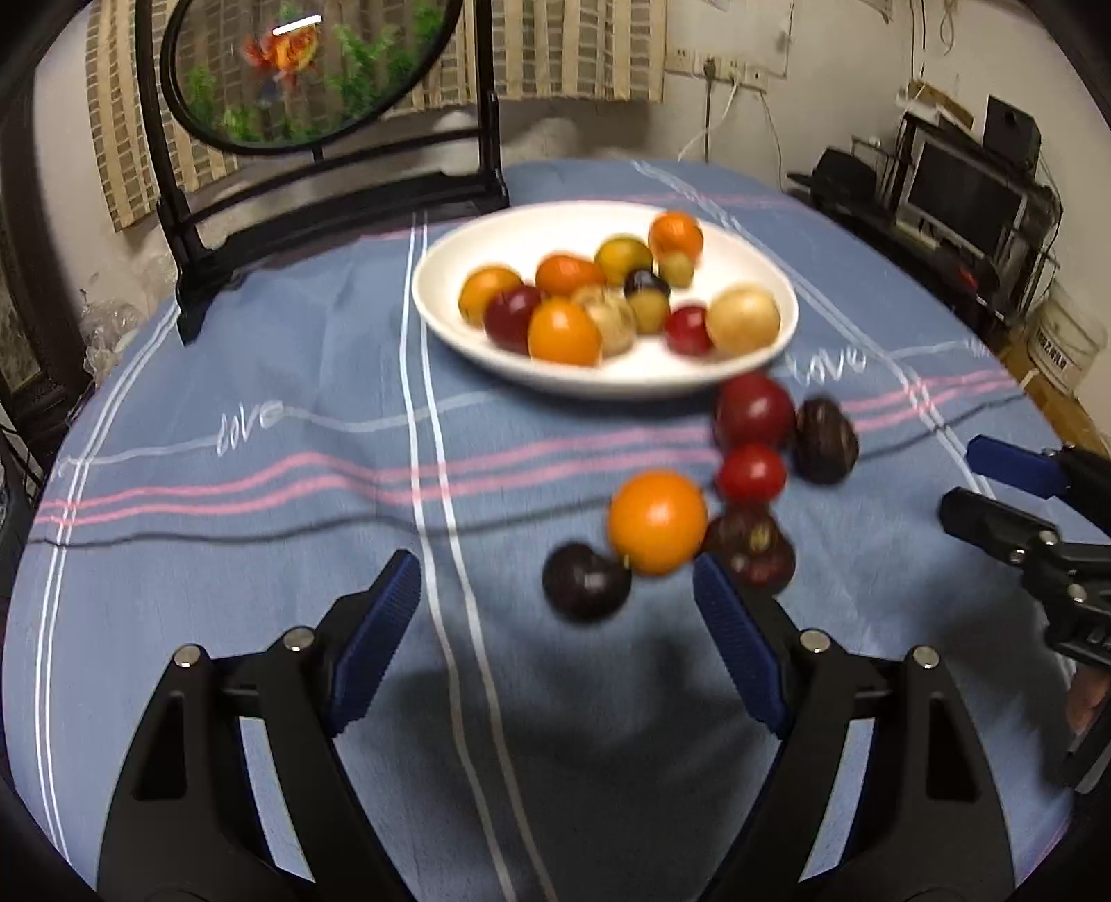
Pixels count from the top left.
### Tell me the width of the dark plum in the real world. (in millimetres) Leave out the unit.
31

### which one is more distant the black stand or the cloth
black stand

